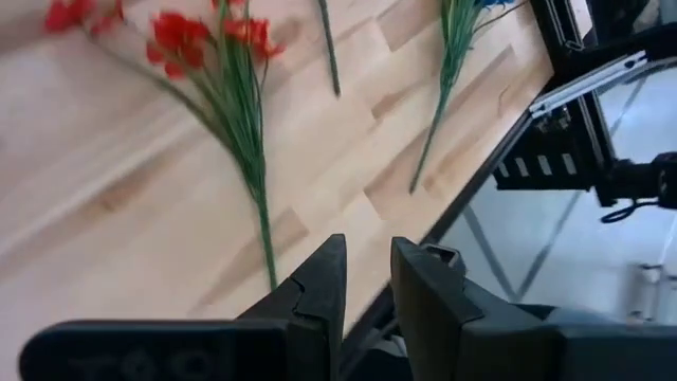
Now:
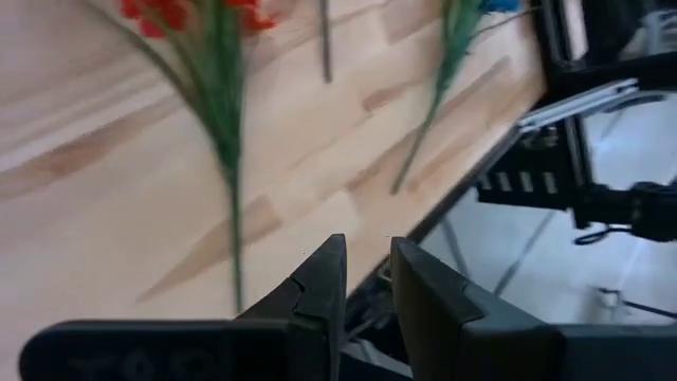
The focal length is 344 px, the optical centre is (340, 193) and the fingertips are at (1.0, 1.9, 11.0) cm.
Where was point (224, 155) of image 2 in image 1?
[248, 175]
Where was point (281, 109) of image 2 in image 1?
[297, 125]
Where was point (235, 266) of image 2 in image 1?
[270, 276]
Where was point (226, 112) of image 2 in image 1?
[247, 136]
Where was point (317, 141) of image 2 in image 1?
[333, 151]
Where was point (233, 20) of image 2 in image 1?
[244, 51]
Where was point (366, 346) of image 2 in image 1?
[400, 342]
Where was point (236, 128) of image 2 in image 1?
[257, 149]
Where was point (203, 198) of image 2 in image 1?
[235, 216]
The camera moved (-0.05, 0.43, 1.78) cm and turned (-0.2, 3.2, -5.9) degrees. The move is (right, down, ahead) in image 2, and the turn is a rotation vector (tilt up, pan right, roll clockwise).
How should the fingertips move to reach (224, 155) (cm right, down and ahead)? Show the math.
In image 1: (248, 175)
Lens distortion: small
Without the rotation = (248, 175) rotated by (0.2, -3.2, 5.9) degrees = (230, 163)
Parallax in y = 163 − 155 = 8 px, too small to triangulate
Depth by eye ≈ 25.2 cm
Right of the camera = (x − centre x) × depth ÷ focal length = (224 − 340) × 25.2 ÷ 344 = -8.5 cm
Down from the camera = (y − centre y) × depth ÷ focal length = (155 − 193) × 25.2 ÷ 344 = -2.8 cm
Offset = (right, down, depth) − fingertips = (-8.5, -2.8, 25.2) − (1.0, 1.9, 11.0) = (-9.5, -4.7, 14.2) cm
Between the fingers? no
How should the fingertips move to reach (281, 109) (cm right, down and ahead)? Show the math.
In image 1: (297, 125)
Lens distortion: small
Without the rotation = (297, 125) rotated by (0.2, -3.2, 5.9) degrees = (285, 118)
Parallax in y = 118 − 109 = 9 px, too small to triangulate
Depth by eye ≈ 28.1 cm
Right of the camera = (x − centre x) × depth ÷ focal length = (281 − 340) × 28.1 ÷ 344 = -4.8 cm
Down from the camera = (y − centre y) × depth ÷ focal length = (109 − 193) × 28.1 ÷ 344 = -6.9 cm
Offset = (right, down, depth) − fingertips = (-4.8, -6.9, 28.1) − (1.0, 1.9, 11.0) = (-5.8, -8.8, 17.1) cm
Between the fingers? no
